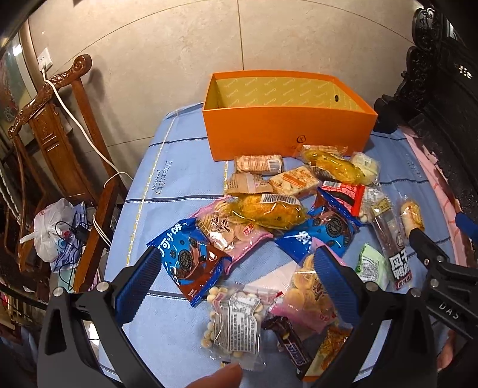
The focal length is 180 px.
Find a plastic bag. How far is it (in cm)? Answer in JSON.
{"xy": [234, 239], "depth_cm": 23.6}
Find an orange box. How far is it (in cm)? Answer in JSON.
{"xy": [254, 112], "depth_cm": 26.4}
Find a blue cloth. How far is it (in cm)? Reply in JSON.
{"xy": [178, 179], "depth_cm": 33.5}
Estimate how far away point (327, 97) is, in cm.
42.3
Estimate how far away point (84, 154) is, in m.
0.588
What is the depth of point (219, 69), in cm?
38.4
